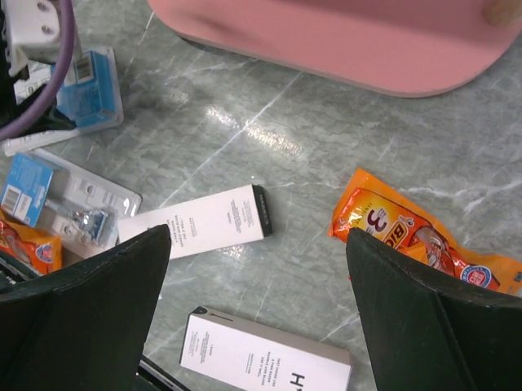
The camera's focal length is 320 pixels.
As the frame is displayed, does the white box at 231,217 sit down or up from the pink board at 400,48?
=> down
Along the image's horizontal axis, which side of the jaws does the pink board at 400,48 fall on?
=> right
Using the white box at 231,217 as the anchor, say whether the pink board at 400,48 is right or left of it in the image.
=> right
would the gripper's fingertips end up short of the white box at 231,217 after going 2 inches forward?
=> yes
